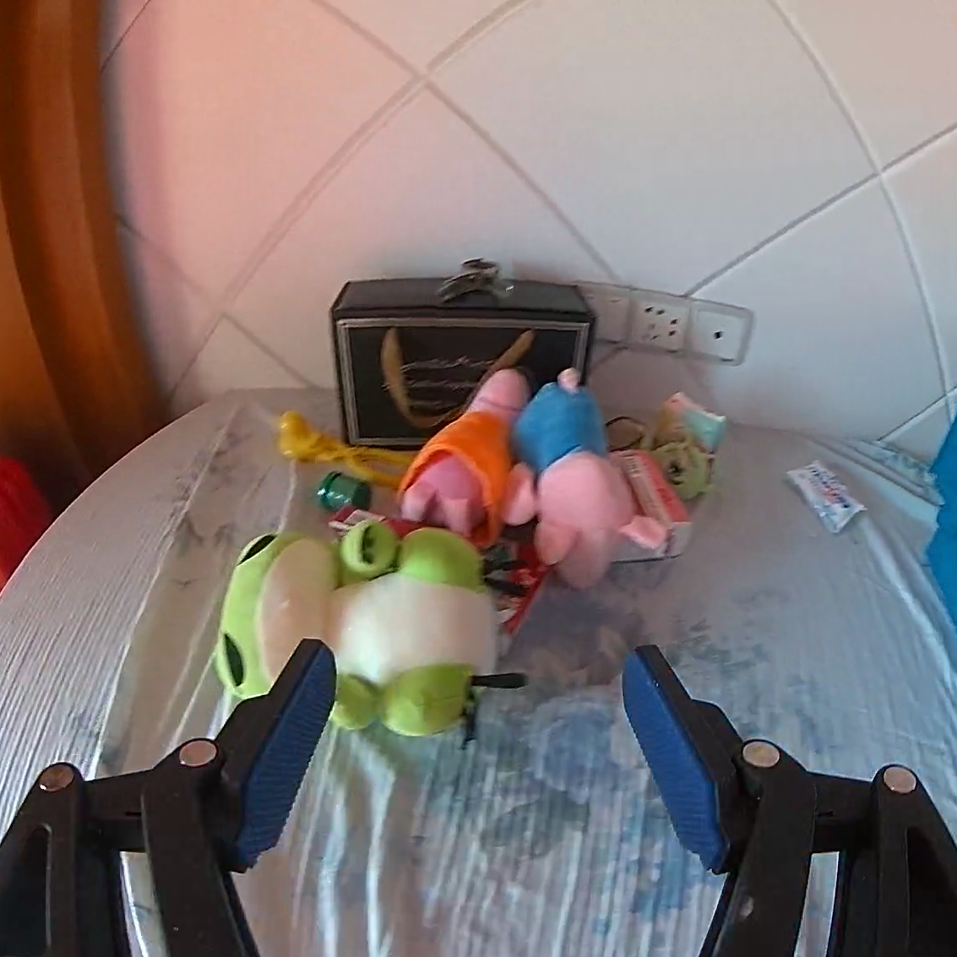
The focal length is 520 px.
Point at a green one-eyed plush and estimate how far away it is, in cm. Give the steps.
Position in the image: (408, 621)
Opposite edges: (361, 727), (385, 524)
Size in the image = sqrt((385 - 361)^2 + (727 - 524)^2) = 204 px
True size ≈ 13.6 cm
Depth = focal length * true size / size in the image = 520 * 13.6 / 204 = 34.7 cm
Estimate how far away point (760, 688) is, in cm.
37.4
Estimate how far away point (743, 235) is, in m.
0.516
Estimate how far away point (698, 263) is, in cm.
55.3
